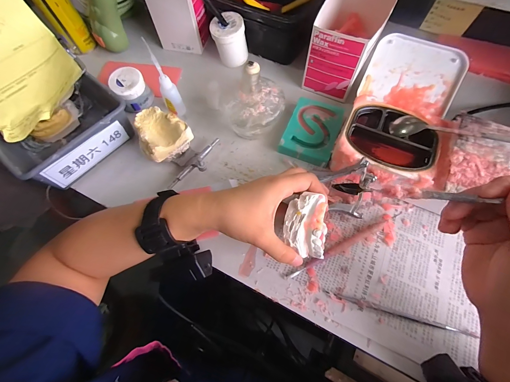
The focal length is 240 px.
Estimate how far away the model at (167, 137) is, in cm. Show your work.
Opposite edges: (148, 108), (174, 157)
Physical size parallel to the image plane ≈ 8.1 cm
Size in the image = √((174 − 148)² + (157 − 108)²) = 55 px
Distance from the camera = focal length × physical size ÷ size in the image = 240 × 8.1 ÷ 55 = 35.3 cm
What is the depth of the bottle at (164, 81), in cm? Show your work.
Opposite edges: (142, 36), (178, 116)
Physical size parallel to the image plane ≈ 12.7 cm
Size in the image = √((178 − 142)² + (116 − 36)²) = 88 px
Distance from the camera = focal length × physical size ÷ size in the image = 240 × 12.7 ÷ 88 = 34.6 cm
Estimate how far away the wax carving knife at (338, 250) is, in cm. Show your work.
Opposite edges: (286, 278), (391, 218)
Physical size parallel to the image plane ≈ 15.1 cm
Size in the image = √((391 − 286)² + (278 − 218)²) = 121 px
Distance from the camera = focal length × physical size ÷ size in the image = 240 × 15.1 ÷ 121 = 30.0 cm
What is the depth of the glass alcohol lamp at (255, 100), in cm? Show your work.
Opposite edges: (259, 66), (232, 129)
Physical size parallel to the image plane ≈ 9.8 cm
Size in the image = √((259 − 232)² + (129 − 66)²) = 69 px
Distance from the camera = focal length × physical size ÷ size in the image = 240 × 9.8 ÷ 69 = 34.1 cm
